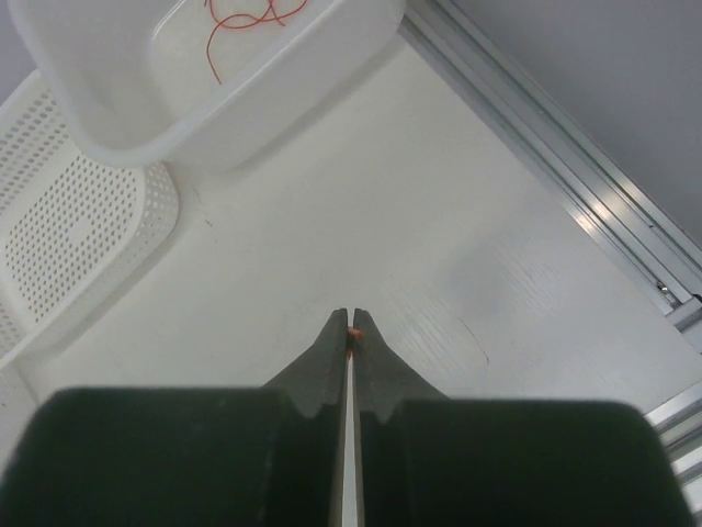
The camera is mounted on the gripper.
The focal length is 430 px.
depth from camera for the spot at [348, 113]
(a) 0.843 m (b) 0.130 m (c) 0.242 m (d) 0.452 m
(d)
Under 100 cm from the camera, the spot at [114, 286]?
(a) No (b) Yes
(b)
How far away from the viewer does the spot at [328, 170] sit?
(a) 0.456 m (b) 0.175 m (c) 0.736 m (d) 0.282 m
(a)
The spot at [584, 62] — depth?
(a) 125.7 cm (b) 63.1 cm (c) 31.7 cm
(c)
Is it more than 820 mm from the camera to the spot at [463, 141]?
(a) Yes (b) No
(b)
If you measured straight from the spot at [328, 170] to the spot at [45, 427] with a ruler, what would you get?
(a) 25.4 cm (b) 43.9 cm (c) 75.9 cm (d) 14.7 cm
(b)
